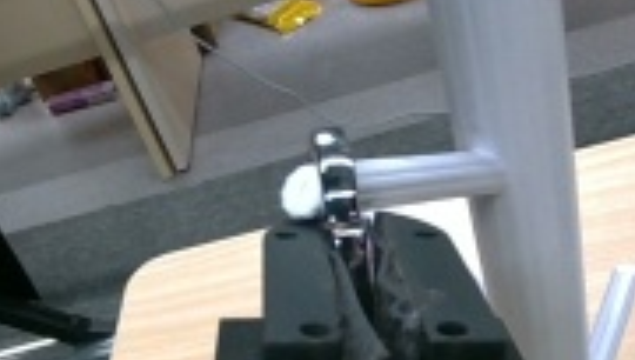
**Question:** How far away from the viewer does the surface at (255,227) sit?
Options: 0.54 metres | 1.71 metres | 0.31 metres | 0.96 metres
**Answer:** 1.71 metres

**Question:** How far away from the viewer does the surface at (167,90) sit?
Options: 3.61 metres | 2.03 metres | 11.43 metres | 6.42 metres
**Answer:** 2.03 metres

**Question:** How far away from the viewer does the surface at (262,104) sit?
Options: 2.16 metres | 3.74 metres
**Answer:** 2.16 metres

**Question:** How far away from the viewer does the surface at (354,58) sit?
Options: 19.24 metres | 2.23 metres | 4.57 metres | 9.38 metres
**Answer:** 2.23 metres

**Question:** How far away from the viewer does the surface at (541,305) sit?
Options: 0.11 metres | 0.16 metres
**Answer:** 0.16 metres

